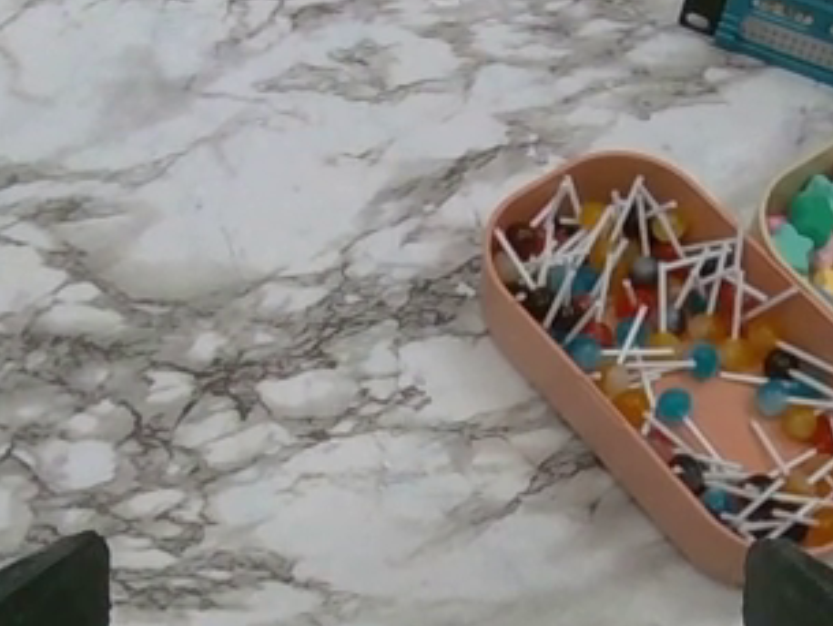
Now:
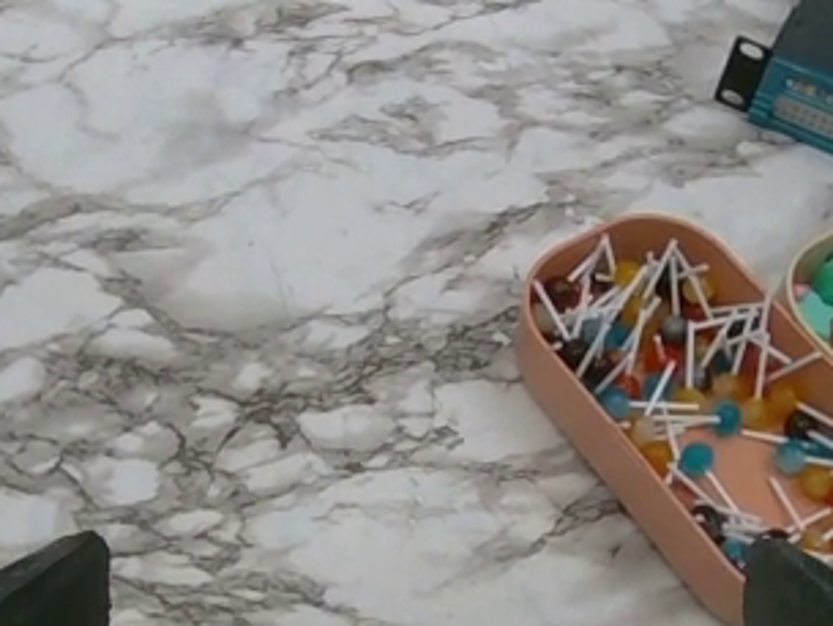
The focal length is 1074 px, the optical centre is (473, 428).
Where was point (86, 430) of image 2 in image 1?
[36, 413]
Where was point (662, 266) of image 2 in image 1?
[628, 205]
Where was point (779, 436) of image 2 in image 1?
[759, 376]
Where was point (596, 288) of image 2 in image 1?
[561, 232]
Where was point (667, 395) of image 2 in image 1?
[640, 340]
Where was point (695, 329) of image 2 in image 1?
[666, 270]
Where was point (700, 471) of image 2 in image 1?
[678, 418]
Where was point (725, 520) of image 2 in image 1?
[705, 469]
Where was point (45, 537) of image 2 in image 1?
[0, 528]
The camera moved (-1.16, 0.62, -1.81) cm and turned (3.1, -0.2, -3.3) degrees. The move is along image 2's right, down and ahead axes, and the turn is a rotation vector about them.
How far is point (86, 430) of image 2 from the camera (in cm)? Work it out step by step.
Same point in image 1: (36, 413)
Lens distortion: small
Without the rotation = (36, 413) rotated by (-3.1, 0.2, 3.3) degrees = (40, 446)
Shift in x = 40 − 86 = -46 px
Pixels from centre = 40 − 473 = -433 px
Depth = (focal length × move right − pixels from centre × move ahead) ÷ shift = (1074 × (-1.16) − (-433) × (-1.81)) ÷ (-46) = (-1245.84 − 783.73) ÷ (-46) = -2029.57 ÷ (-46) = 44.1 cm
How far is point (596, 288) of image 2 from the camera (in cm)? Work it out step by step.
Same point in image 1: (561, 232)
Lens distortion: small
Without the rotation = (561, 232) rotated by (-3.1, 0.2, 3.3) degrees = (573, 297)
Shift in x = 573 − 596 = -23 px
Pixels from centre = 573 − 473 = 100 px
Depth = (focal length × move right − pixels from centre × move ahead) ÷ shift = (1074 × (-1.16) − 100 × (-1.81)) ÷ (-23) = (-1245.84 − (-181)) ÷ (-23) = -1064.84 ÷ (-23) = 46.3 cm
